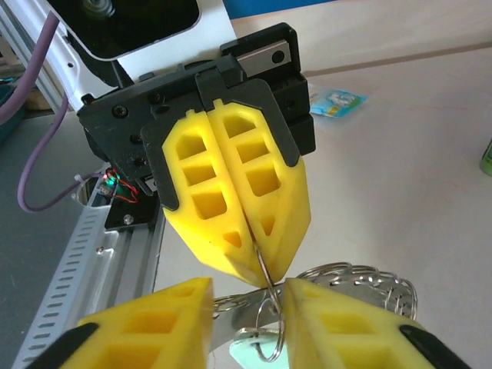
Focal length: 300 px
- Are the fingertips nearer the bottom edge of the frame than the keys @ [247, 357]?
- no
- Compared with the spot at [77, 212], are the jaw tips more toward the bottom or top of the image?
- bottom
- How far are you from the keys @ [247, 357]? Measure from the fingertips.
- around 3.2 centimeters
